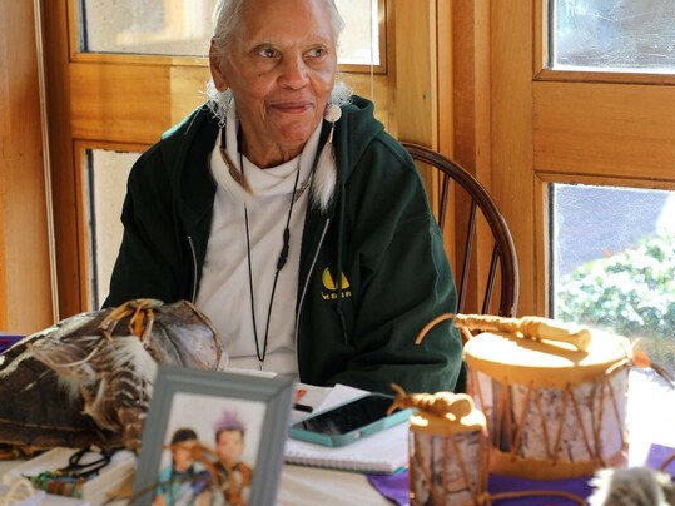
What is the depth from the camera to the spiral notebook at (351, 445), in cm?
140.2
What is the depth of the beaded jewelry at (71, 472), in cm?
134.8
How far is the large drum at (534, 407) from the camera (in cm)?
126.6
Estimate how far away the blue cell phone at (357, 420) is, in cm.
148.5
